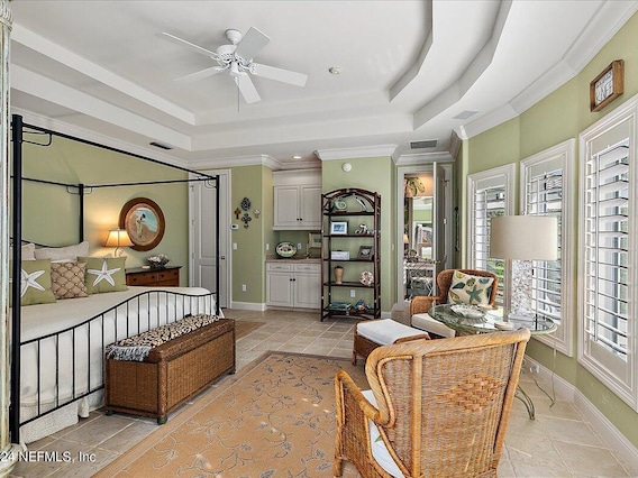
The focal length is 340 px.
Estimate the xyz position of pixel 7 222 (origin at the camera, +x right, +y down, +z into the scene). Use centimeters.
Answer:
(-94, -5, 108)

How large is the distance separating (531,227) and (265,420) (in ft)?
7.59

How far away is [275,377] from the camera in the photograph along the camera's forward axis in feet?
10.3

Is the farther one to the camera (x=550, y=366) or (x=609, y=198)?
(x=550, y=366)

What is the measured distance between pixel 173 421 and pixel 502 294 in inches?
128

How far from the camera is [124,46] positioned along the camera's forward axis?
317 centimetres

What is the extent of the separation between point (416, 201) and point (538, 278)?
3.65 metres

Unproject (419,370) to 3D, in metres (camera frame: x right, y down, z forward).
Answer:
(0.36, 0.47, 1.21)

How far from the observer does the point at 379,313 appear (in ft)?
17.3

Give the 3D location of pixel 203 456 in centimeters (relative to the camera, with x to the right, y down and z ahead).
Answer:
(-67, 127, 204)

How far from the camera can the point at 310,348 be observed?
3997 millimetres

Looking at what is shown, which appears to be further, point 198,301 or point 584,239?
point 198,301

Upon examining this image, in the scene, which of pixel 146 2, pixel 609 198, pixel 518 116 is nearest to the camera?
pixel 609 198

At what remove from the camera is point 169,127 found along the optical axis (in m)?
5.07

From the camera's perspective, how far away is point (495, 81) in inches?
115

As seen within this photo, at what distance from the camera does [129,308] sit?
288cm

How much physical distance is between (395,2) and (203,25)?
153 centimetres

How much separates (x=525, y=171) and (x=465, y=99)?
2.96ft

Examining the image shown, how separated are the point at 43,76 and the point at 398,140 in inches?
160

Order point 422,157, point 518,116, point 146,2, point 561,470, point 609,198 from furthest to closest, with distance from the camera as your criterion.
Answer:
point 422,157 → point 518,116 → point 146,2 → point 609,198 → point 561,470

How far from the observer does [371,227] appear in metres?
5.45

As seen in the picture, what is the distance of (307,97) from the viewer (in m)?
4.30

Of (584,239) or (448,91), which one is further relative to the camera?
(448,91)
